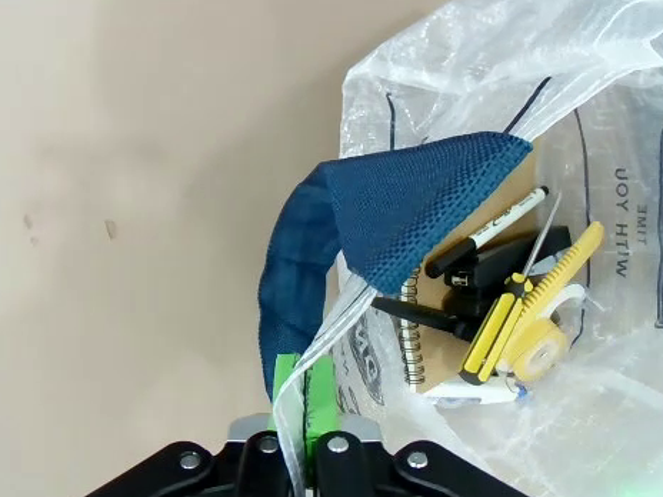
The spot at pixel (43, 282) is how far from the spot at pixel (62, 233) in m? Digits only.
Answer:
0.025
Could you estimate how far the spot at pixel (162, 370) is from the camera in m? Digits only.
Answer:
0.238
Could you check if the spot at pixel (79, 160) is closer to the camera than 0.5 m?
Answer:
yes
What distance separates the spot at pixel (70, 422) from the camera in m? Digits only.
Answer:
0.228
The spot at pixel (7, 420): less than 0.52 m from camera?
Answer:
yes
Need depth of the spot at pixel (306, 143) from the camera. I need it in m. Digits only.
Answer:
0.244
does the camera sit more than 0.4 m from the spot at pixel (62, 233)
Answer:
no
